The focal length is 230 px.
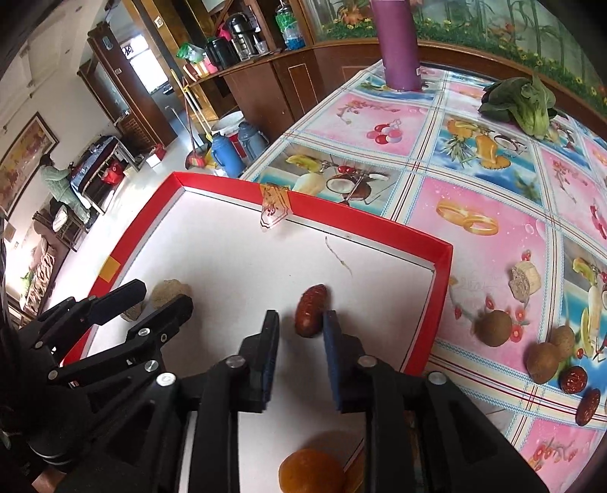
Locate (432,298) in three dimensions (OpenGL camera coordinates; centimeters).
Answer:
(7.2, -2.3, -11.2)

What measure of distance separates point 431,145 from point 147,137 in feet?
12.633

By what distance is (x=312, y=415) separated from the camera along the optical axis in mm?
106

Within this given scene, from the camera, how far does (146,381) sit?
0.068 meters

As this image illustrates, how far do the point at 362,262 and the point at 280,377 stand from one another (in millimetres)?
87

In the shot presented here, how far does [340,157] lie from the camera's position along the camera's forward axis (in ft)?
0.709

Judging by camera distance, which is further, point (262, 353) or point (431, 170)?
point (431, 170)

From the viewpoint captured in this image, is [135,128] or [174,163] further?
[135,128]

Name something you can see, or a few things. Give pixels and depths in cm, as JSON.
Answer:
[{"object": "red date", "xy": [310, 310], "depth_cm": 12.4}, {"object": "tablecloth", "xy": [489, 197], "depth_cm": 14.5}]

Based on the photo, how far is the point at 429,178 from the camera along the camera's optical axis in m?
0.172

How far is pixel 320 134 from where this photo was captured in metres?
0.239

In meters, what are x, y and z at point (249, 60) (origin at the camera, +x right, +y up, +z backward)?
(-0.309, 1.177, -1.007)

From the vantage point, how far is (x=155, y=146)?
267.9 centimetres

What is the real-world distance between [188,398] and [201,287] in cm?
11.2

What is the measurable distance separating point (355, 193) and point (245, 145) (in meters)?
1.423

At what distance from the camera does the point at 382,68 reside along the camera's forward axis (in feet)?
1.090

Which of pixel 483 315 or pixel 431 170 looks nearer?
pixel 483 315

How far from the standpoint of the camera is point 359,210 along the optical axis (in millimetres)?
133
